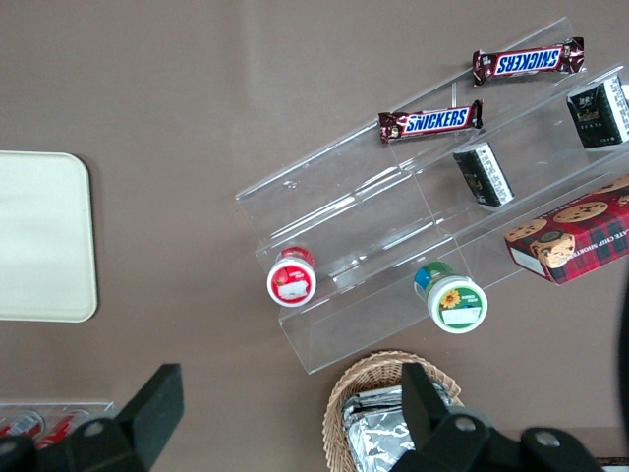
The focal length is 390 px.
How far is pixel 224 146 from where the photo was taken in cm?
55.2

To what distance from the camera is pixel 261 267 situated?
1.898 ft

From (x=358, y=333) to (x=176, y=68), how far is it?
43.1 cm

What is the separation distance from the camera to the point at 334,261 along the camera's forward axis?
22.86 inches

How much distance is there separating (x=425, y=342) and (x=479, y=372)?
100 millimetres

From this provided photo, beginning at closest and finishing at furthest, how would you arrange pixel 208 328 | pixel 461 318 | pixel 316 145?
1. pixel 461 318
2. pixel 316 145
3. pixel 208 328

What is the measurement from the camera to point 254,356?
1.986ft

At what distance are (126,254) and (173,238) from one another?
74mm

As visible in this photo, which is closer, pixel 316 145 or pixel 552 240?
pixel 552 240

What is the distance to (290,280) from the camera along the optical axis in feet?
1.333

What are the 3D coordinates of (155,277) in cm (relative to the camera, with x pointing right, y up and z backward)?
(-24.7, -6.7, -58.5)

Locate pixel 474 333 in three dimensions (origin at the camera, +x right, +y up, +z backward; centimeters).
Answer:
(23.5, -15.4, -60.0)

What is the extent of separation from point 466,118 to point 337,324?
1.020 ft

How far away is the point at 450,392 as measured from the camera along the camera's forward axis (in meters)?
0.597

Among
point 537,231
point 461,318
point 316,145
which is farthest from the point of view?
point 316,145

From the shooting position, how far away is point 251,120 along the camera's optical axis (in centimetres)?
54.7

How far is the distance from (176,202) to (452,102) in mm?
415

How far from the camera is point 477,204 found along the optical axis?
538mm

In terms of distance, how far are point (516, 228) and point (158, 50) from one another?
51.7cm

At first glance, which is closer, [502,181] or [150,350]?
[502,181]

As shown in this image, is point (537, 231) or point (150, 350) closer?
point (537, 231)

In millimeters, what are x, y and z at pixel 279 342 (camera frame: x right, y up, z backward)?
(-63, -170, -603)

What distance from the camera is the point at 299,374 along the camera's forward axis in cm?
61.0
